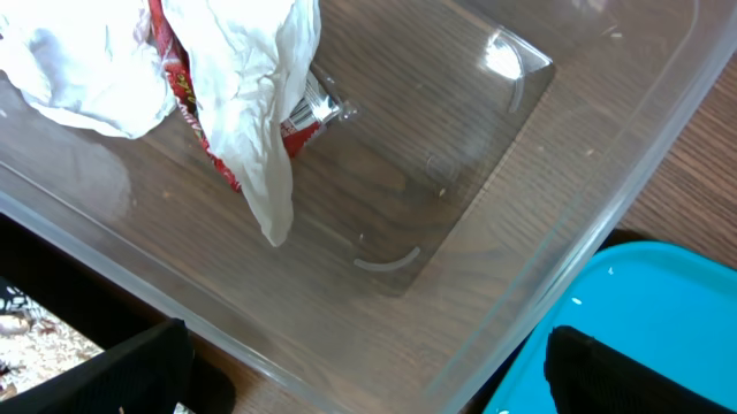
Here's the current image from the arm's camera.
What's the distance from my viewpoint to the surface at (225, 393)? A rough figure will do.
229 mm
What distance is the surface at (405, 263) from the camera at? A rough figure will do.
221 mm
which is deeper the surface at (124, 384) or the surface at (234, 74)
the surface at (234, 74)
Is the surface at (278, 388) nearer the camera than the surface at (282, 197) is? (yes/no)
no
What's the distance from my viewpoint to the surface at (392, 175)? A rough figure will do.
213 mm
